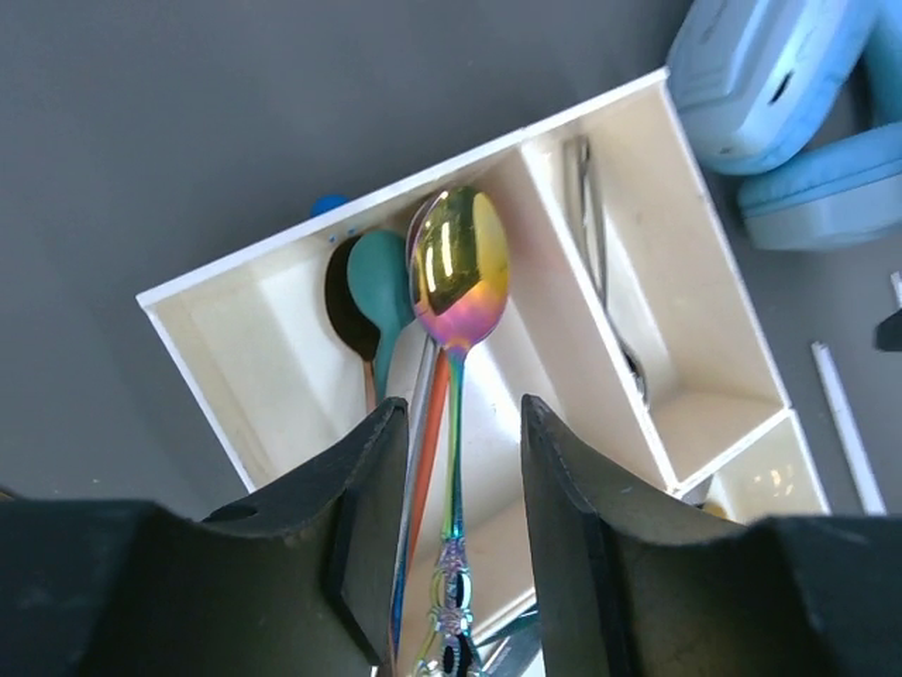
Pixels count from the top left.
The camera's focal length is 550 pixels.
(1) Distance from the jaw tips to the teal spoon at pixel column 377, row 264 along the approach axis?
Solution: Approx. 3.9in
(2) How far do I shift left or right to line up with the blue headphones?
Solution: 5.3in right
(3) Am I, at my fingertips, closer than 8in to the shiny gold spoon at pixel column 458, row 264? Answer yes or no.
Solution: Yes
(4) The teal spoon at pixel column 377, row 264, left or right of the fingertips, and how much?
Solution: 1.5in left
(5) Would the gripper still be short of the blue headphones after advancing 13in in the direction it points? Answer yes or no.
Solution: No
